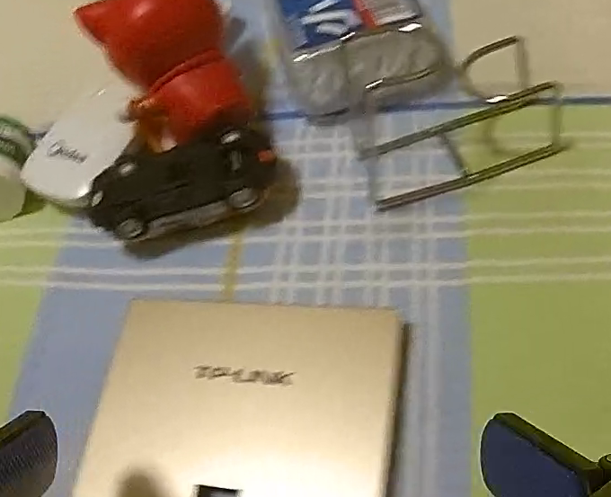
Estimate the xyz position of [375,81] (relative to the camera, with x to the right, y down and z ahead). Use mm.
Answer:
(25, -58, 230)

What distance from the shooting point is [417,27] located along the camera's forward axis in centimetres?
21.6

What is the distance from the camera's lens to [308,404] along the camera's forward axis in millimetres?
177

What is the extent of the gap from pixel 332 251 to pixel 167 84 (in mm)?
80

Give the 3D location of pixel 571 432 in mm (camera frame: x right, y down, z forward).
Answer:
(70, 48, 161)

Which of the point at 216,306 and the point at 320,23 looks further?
the point at 320,23

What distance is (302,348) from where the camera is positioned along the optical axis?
18.6cm

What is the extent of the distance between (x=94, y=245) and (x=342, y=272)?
8.9 centimetres

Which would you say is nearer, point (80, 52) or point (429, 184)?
point (429, 184)

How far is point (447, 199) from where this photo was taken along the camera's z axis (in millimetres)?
211

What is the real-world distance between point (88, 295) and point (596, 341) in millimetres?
160

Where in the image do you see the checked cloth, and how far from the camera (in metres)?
(585,355), 0.173 metres

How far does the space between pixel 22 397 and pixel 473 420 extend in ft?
0.453

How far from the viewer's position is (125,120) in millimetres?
229

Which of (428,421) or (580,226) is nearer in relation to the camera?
(428,421)

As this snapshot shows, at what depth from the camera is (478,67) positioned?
239 millimetres

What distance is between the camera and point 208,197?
0.209 m

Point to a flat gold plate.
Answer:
[244, 445]

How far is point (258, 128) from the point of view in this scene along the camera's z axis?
0.244 m
